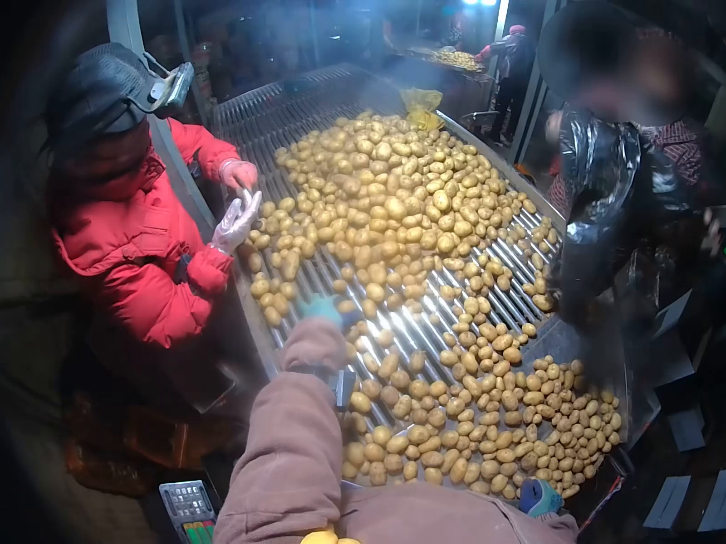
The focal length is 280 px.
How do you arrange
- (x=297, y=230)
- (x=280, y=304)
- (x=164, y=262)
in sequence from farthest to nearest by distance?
1. (x=297, y=230)
2. (x=280, y=304)
3. (x=164, y=262)

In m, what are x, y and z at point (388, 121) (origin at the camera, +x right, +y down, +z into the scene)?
(0.072, -0.510, 0.843)

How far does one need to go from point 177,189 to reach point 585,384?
3.640 ft

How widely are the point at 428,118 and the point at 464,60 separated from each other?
1.758 m

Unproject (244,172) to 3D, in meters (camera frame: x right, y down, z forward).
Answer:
(-0.268, -0.218, 0.551)

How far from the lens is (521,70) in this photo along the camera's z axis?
1.520 meters

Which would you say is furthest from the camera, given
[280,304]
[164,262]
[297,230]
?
[297,230]

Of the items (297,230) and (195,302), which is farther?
(297,230)

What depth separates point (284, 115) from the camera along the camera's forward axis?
1.189 m

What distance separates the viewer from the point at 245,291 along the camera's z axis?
0.663 meters

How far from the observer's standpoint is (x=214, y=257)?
52.9cm

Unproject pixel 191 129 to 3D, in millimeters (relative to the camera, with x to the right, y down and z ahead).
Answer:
(-485, -383, 585)

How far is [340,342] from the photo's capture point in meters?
0.488

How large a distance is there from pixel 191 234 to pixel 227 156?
0.676 ft

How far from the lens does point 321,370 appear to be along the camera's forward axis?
0.428 meters

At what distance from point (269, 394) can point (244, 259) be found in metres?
0.484

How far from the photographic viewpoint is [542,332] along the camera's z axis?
0.592m

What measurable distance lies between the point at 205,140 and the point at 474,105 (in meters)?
2.106

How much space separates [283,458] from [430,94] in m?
1.321

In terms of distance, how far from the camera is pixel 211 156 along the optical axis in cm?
58.3

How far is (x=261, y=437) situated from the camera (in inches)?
9.92
